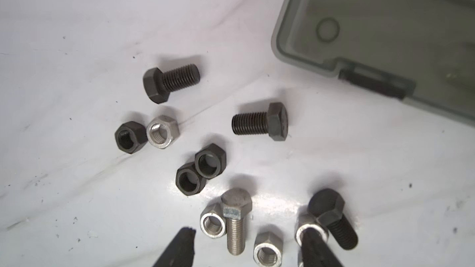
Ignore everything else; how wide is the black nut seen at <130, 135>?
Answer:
1.1 inches.
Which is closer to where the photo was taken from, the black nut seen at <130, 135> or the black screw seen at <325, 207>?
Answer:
The black screw.
